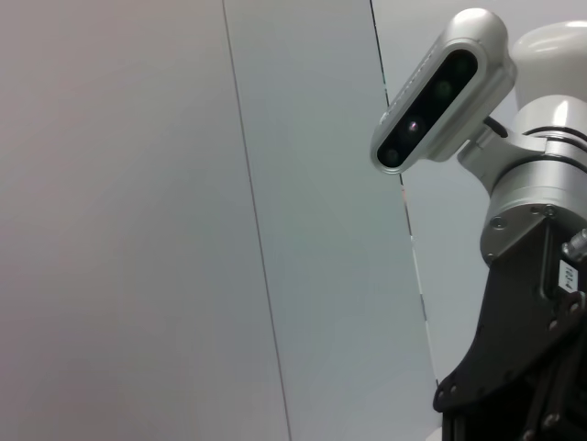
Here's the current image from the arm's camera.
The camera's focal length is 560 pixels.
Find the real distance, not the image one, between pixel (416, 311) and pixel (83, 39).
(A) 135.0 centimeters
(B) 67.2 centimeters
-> B
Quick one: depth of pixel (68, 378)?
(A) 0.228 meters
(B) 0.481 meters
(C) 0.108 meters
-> B
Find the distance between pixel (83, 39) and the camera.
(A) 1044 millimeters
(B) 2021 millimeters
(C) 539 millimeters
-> C
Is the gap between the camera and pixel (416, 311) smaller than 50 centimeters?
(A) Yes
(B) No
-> B
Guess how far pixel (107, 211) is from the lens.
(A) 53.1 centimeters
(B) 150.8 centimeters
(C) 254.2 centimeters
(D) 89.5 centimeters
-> A
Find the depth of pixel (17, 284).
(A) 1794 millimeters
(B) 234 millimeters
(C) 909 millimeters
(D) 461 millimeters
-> D
